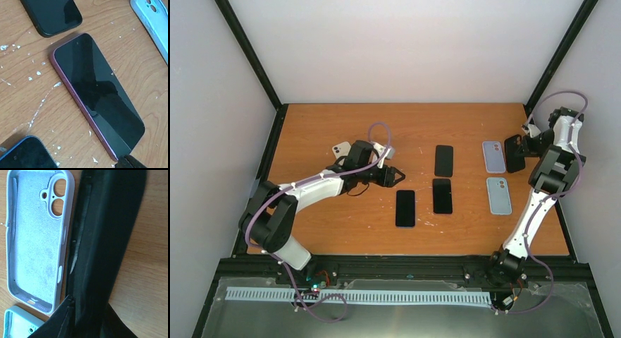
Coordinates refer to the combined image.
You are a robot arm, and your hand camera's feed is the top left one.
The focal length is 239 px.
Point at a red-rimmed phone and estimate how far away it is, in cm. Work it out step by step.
Pixel: (100, 91)
Endpoints: (66, 41), (132, 148)
Size in pixels = sqrt((132 - 66)**2 + (148 - 41)**2) = 126 px
Actual size ~ 14.7 cm
Depth = focal length * actual size / size in pixels = 239 * 14.7 / 126 = 27.9 cm
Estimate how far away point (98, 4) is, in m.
0.340
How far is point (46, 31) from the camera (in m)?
0.262
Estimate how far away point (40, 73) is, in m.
0.248
